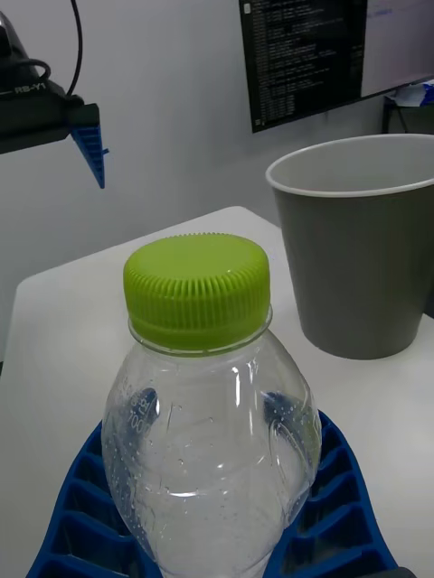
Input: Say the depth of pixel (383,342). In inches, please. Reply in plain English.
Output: The distance from the camera to pixel (383,342) is 16.8 in.
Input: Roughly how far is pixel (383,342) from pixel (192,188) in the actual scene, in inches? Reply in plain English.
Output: From pixel (383,342) to pixel (192,188) it is 60.3 in.
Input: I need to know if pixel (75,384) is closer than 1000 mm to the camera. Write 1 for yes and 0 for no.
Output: 1
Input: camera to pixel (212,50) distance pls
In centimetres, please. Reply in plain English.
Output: From the viewpoint of this photo, pixel (212,50) is 156.5 cm away.
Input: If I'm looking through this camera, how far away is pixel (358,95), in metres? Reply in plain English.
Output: Looking through the camera, pixel (358,95) is about 1.594 m away.
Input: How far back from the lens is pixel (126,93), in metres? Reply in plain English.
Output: In camera coordinates, pixel (126,93) has a depth of 1.496 m.
